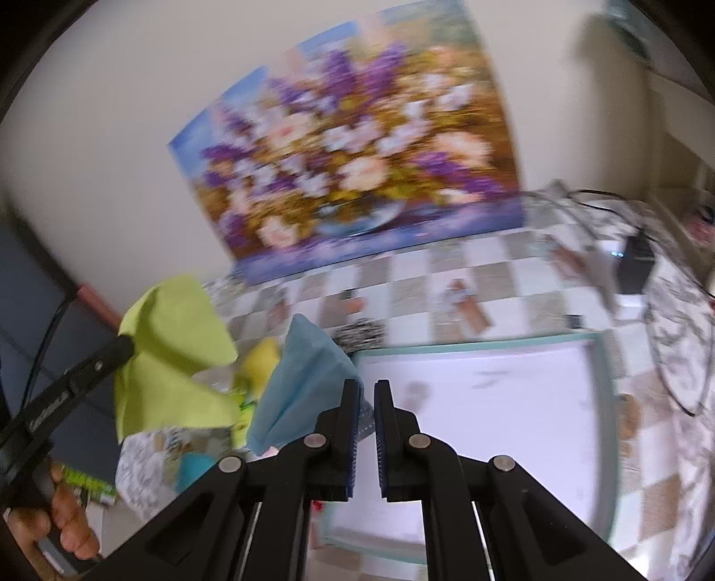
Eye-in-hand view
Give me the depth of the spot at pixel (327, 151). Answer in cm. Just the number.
37.3
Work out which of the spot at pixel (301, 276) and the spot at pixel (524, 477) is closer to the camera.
spot at pixel (524, 477)
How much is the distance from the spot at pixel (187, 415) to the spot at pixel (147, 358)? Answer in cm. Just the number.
6.3
